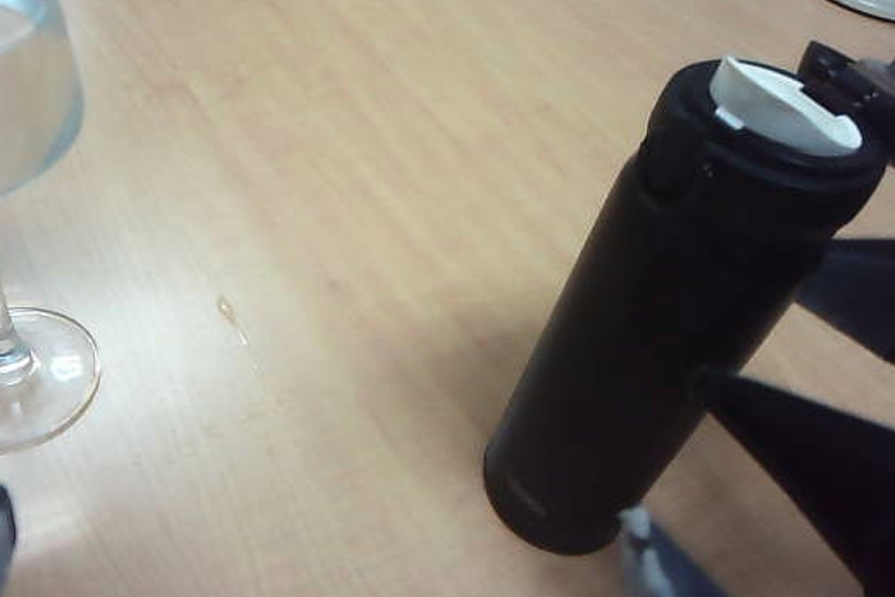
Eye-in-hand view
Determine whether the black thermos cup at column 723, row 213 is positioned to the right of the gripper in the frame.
yep
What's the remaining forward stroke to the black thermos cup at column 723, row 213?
12.3 centimetres
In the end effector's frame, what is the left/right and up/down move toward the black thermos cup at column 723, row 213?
9.9 centimetres right, then 2.5 centimetres down
